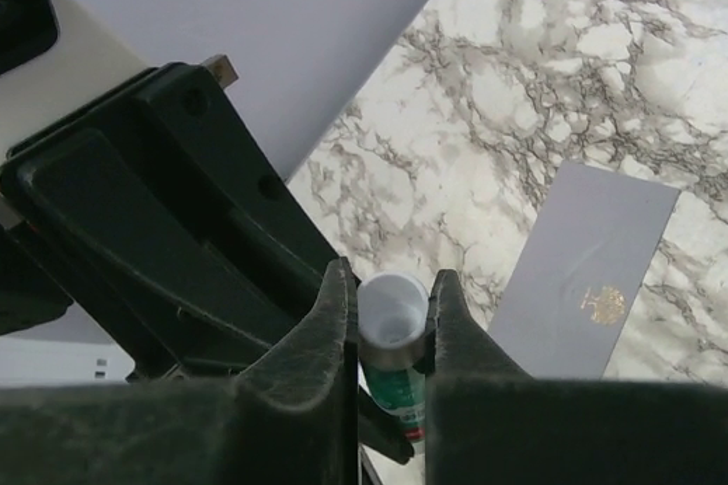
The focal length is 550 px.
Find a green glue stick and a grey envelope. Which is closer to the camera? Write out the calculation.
Green glue stick: pixel (392, 300), depth ≈ 12.8 cm
Grey envelope: pixel (557, 323), depth ≈ 46.7 cm
Comparison: 12.8 < 46.7
Closer: green glue stick
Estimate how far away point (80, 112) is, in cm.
15.4
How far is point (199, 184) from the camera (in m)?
0.160
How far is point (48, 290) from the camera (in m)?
0.240
